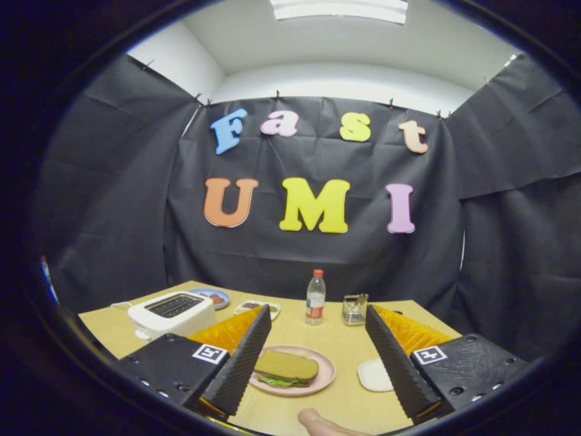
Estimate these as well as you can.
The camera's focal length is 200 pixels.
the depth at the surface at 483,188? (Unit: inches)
around 24.6 inches
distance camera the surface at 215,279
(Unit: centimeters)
around 99.3 centimeters
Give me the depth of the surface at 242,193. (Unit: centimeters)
around 108.1 centimeters
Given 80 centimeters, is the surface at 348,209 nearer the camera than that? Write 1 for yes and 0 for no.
0
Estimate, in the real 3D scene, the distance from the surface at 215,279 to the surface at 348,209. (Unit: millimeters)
around 858 millimeters
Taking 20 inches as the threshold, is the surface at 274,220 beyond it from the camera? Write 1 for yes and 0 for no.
1
